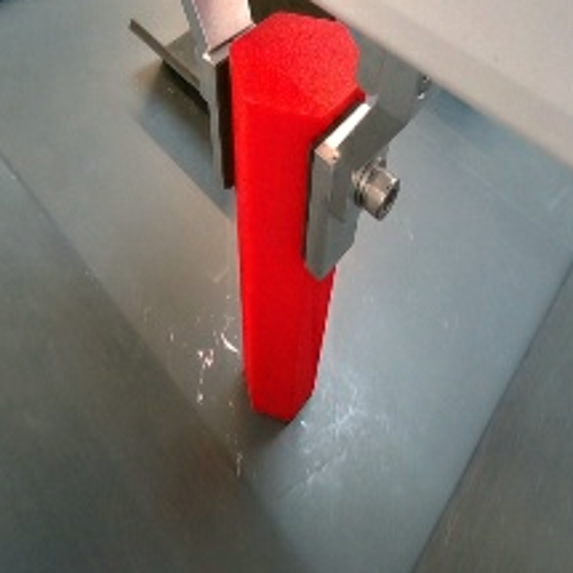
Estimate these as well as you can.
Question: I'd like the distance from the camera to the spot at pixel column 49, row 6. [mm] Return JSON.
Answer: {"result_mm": 375}

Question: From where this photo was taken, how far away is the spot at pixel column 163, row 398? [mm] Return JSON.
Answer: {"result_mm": 212}

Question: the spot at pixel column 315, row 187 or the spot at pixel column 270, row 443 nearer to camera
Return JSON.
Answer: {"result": "spot at pixel column 315, row 187"}

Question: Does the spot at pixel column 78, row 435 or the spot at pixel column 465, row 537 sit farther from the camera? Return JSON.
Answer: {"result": "spot at pixel column 465, row 537"}

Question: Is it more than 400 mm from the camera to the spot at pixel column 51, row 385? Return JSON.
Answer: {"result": false}

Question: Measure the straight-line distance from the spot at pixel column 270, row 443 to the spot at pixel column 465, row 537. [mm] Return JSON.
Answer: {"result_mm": 99}

